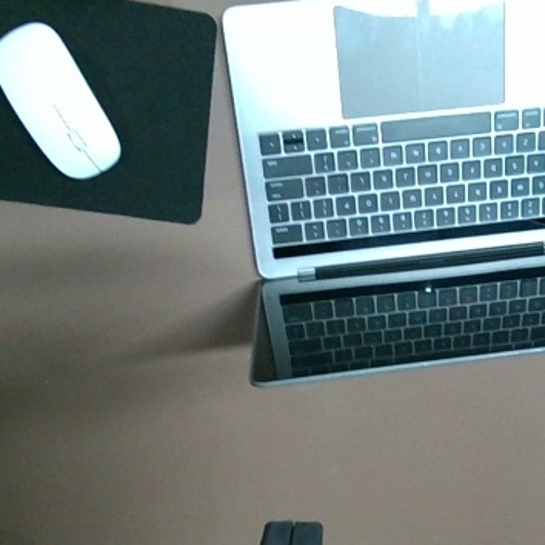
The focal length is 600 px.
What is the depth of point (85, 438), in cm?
55.1
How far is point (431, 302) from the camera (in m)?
0.43
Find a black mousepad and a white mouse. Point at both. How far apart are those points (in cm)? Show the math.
Black mousepad: pixel (143, 56), depth ≈ 45.3 cm
White mouse: pixel (43, 85), depth ≈ 43.3 cm
Difference in the image plane ≈ 7.4 cm
Depth difference = 45.3 - 43.3 = 2.0 cm
Distance = sqrt(difference in the image plane^2 + depth difference^2) = sqrt(7.4^2 + 2.0^2) = 7.7 cm
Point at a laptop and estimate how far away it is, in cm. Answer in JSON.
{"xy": [421, 131], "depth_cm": 48.6}
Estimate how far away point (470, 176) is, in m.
0.50
